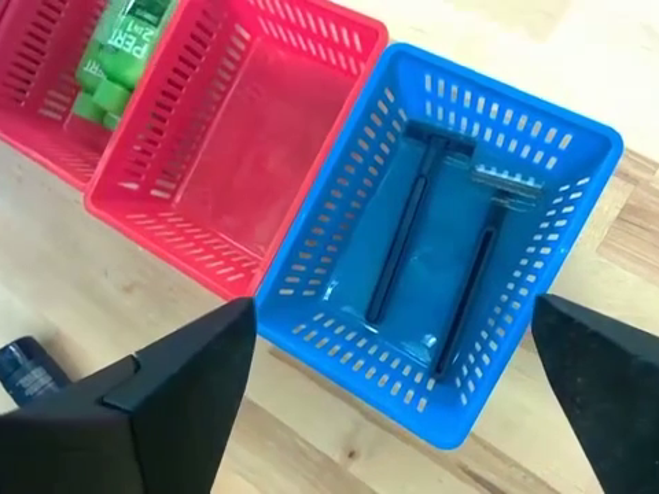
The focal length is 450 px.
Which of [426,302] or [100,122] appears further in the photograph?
[100,122]

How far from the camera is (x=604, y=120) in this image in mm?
229

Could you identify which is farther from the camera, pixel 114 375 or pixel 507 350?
pixel 507 350

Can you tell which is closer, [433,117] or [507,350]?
[507,350]

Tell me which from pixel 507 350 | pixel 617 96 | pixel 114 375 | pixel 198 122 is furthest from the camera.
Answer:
pixel 198 122

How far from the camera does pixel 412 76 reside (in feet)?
0.721

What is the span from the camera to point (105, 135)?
31.9cm

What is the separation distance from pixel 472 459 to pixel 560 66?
8.74 inches

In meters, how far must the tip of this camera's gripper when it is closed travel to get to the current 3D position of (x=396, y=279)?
0.147

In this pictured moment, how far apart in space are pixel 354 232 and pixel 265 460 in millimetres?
148

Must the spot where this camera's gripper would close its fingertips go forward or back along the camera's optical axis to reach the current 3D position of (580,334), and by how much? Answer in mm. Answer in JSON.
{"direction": "back", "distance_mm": 24}

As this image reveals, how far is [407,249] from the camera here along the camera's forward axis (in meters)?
0.254

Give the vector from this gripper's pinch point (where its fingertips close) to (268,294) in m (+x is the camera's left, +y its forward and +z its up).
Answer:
(0.048, 0.109, -0.004)

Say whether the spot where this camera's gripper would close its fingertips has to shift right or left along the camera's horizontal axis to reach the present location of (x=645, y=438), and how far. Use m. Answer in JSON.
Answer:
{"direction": "right", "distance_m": 0.032}

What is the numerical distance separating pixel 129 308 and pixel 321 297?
136 mm

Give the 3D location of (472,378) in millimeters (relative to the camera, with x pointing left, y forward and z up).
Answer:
(-67, 205, -62)

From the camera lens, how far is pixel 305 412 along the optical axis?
268 mm

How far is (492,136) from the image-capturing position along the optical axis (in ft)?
0.762

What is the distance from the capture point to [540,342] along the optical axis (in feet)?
0.331

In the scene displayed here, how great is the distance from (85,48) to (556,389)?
33.2 centimetres

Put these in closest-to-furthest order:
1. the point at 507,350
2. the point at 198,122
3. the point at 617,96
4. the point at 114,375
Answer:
the point at 114,375 → the point at 507,350 → the point at 617,96 → the point at 198,122

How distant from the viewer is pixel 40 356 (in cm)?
31.5

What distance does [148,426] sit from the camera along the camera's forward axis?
0.209 ft

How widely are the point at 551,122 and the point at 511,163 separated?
0.050 meters

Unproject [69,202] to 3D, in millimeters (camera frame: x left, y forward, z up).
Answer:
(183, 330, 32)

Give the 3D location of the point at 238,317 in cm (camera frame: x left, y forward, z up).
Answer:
(1.9, 9.5, -1.5)
